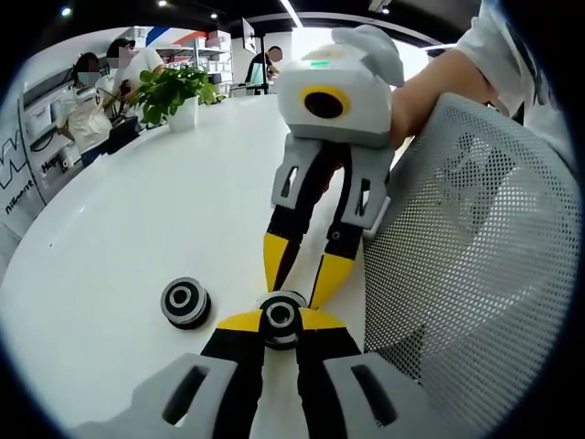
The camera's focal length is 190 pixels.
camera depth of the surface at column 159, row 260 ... 0.175 meters
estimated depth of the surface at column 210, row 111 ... 0.944 meters
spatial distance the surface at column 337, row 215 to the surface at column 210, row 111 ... 1.162 meters
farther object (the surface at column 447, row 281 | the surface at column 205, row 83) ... the surface at column 205, row 83
